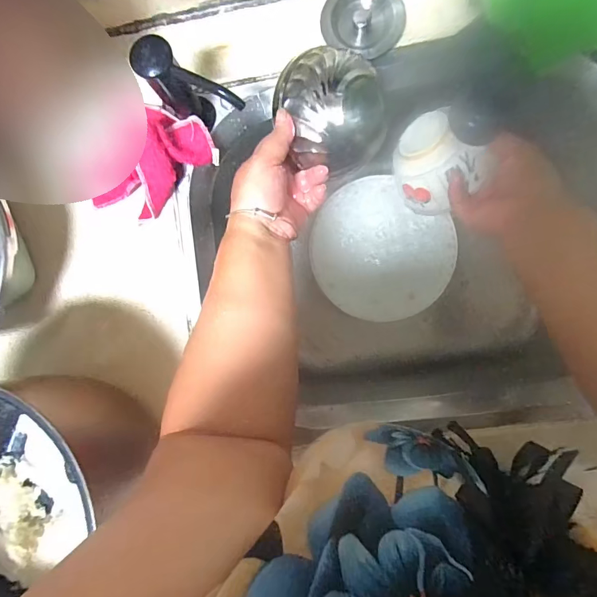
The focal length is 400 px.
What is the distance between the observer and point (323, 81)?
348 mm

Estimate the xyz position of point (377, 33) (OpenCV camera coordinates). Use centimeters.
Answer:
(8.5, -28.2, 42.9)

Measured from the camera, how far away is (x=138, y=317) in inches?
17.75

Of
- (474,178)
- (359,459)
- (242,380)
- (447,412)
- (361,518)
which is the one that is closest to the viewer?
(361,518)

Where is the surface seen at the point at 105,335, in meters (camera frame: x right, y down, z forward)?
(-0.217, 0.042, 0.453)

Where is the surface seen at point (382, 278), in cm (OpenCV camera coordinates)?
(11.9, -2.8, 56.9)

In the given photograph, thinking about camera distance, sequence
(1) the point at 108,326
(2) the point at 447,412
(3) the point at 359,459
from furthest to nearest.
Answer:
(2) the point at 447,412, (1) the point at 108,326, (3) the point at 359,459

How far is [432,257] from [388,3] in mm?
299

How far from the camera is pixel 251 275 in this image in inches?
13.30

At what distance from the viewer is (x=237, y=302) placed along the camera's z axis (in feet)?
1.080

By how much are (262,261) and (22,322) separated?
355mm

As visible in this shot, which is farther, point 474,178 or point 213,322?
point 474,178

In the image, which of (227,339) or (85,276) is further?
(85,276)

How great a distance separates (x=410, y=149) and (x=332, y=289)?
0.217m

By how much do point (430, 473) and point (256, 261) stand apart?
20.7 centimetres

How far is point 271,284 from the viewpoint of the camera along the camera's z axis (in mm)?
341

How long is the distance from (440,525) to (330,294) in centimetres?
39.6

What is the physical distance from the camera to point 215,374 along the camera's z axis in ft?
1.021

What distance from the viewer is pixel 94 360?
459 millimetres

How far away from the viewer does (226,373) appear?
0.314 meters

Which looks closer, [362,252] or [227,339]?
[227,339]

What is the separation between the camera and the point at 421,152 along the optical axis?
409 mm

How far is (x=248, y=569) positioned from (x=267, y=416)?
0.534 ft
